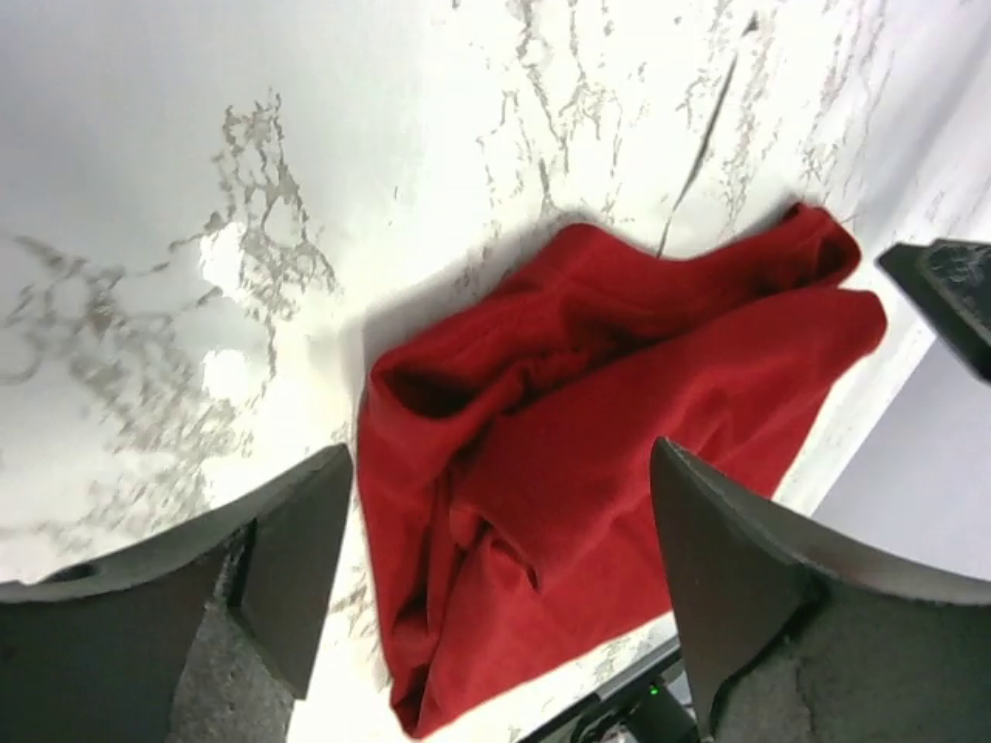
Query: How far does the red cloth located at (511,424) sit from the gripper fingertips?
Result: ~4.2 centimetres
